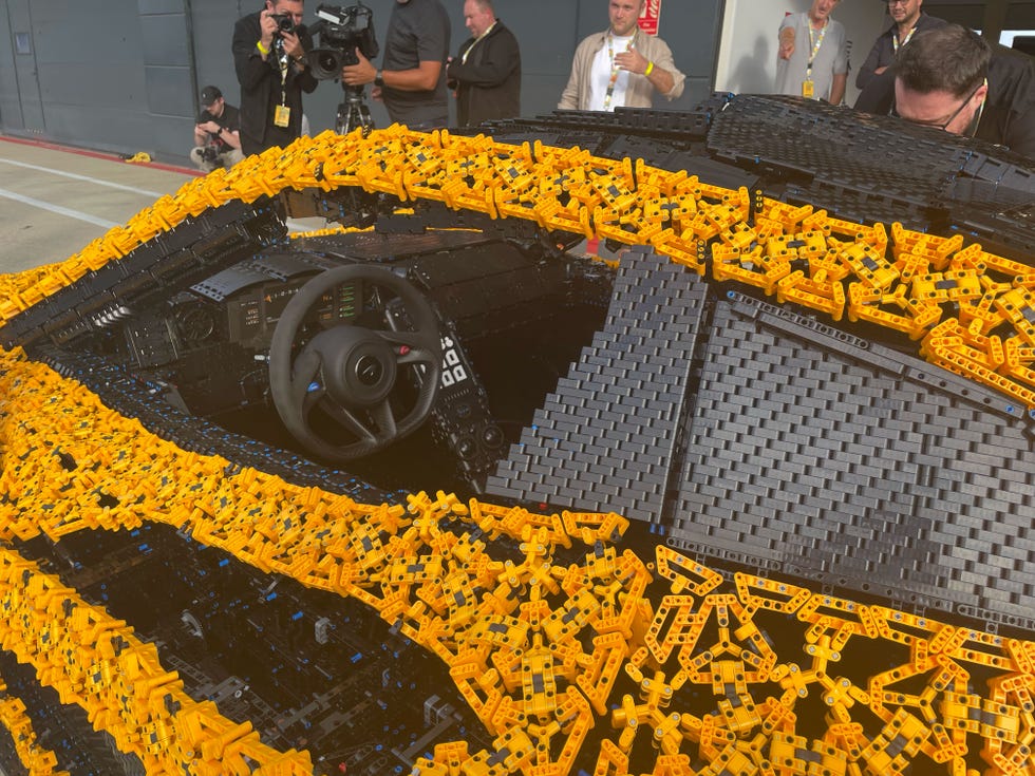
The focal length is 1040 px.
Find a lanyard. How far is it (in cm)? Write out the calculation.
Pixel: (613, 69)
Endpoints: (605, 110), (609, 30)
Span in pixels = √((609 - 605)² + (110 - 30)²) = 80 px
Real span ≈ 31.1 cm
Depth = focal length · real span / span in pixels = 1040 · 31.1 / 80 = 404.3 cm
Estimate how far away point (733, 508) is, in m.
1.64
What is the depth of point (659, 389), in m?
1.71
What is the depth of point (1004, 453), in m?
1.59
